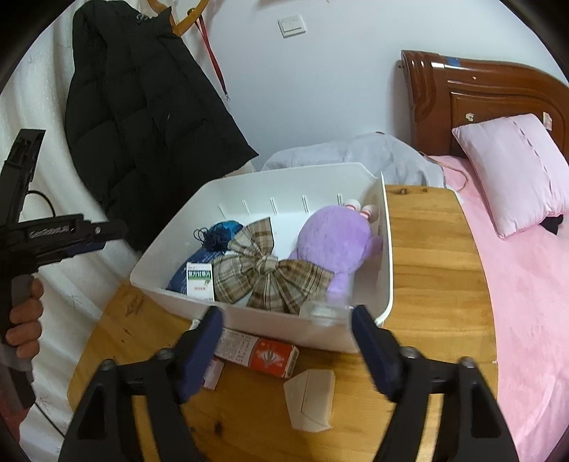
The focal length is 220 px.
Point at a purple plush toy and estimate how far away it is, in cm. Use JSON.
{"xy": [336, 238], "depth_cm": 22.3}
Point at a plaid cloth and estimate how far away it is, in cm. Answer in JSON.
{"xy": [281, 286], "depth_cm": 23.4}
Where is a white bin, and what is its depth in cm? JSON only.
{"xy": [289, 194], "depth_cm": 35.9}
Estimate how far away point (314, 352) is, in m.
0.207
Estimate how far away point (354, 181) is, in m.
0.307
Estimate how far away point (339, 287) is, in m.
0.222
